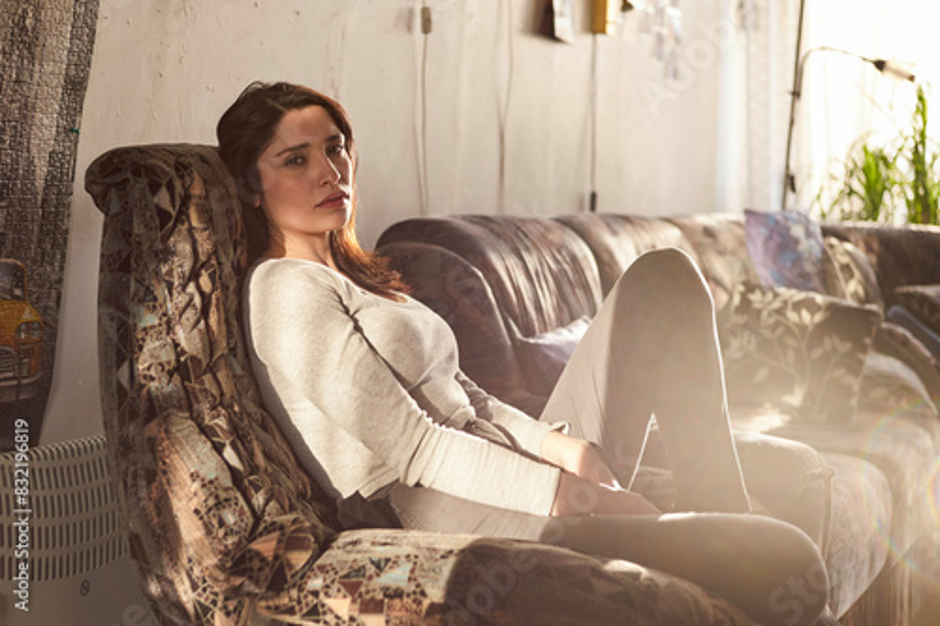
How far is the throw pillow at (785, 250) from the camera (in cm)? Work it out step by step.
Edge pixels: (786, 210), (786, 287)
Actual span ≈ 24.0 cm
Apparent span = 287 − 210 = 77 px
Focal length ≈ 990 px
Depth = focal length × actual span / apparent span = 990 × 24.0 / 77 = 308.6 cm
